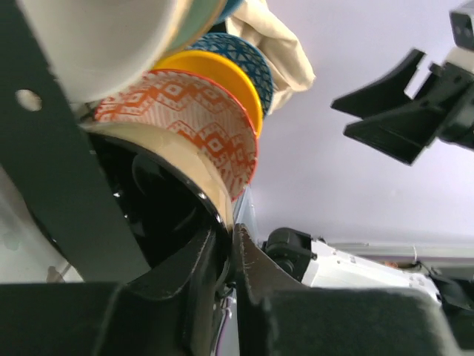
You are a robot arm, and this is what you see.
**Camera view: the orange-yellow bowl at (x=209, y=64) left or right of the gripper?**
Left.

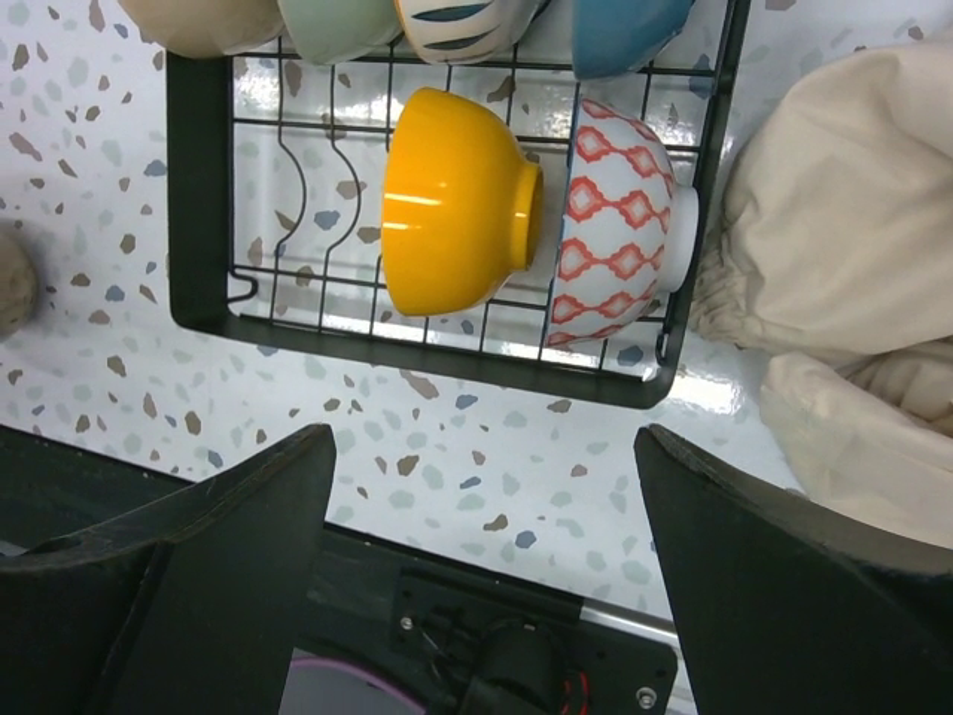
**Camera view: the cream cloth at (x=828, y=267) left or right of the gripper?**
Right.

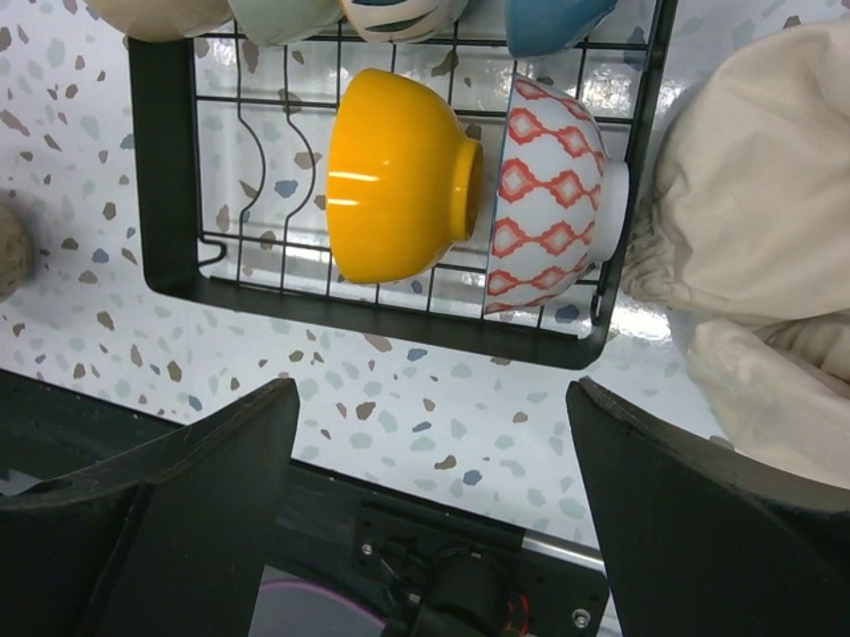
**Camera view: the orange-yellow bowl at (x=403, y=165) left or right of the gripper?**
Left.

